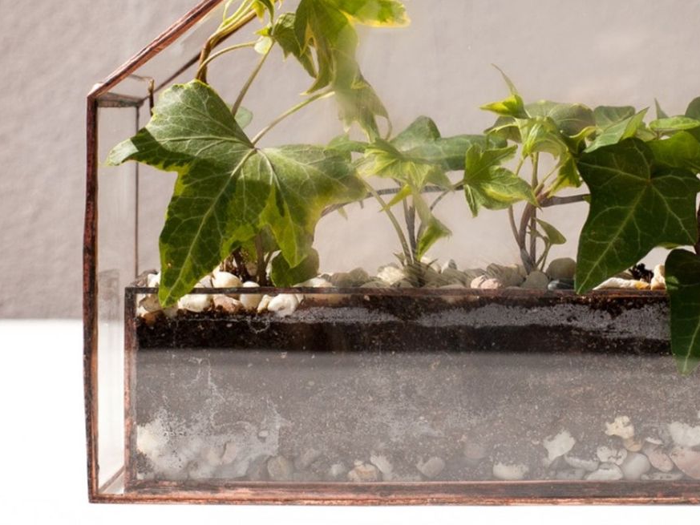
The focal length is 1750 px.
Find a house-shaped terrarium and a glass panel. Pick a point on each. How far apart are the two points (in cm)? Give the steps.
House-shaped terrarium: at (491, 211), depth ≈ 55.5 cm
Glass panel: at (114, 272), depth ≈ 55.4 cm
Gap across the image ≈ 12.1 cm
Depth gap = 55.5 - 55.4 = 0.1 cm
Straight-line distance = sqrt(gap across the image^2 + depth gap^2) = sqrt(12.1^2 + 0.1^2) = 12.1 cm
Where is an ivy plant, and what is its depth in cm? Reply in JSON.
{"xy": [472, 166], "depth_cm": 54.5}
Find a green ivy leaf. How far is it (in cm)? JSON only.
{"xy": [229, 185], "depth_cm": 52.8}
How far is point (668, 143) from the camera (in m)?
0.542
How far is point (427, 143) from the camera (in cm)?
55.0
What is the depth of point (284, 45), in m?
0.556
